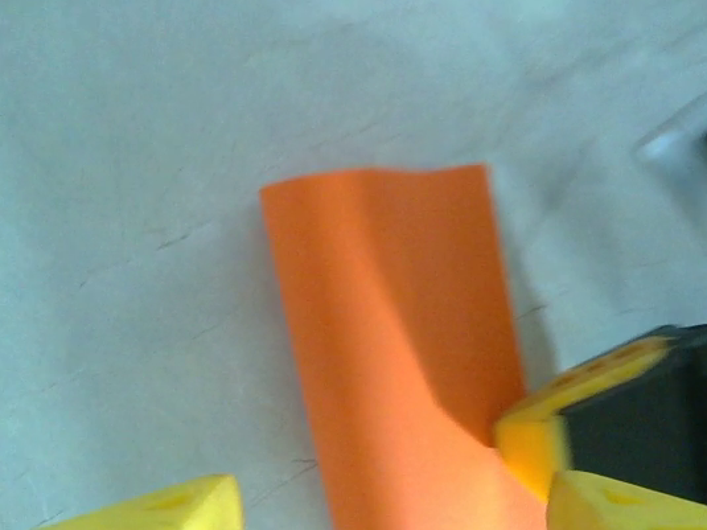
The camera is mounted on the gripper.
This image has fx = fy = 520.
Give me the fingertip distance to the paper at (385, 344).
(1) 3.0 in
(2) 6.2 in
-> 1
